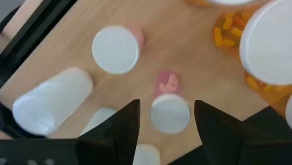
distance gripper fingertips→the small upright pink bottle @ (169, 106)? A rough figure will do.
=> It's 1 centimetre.
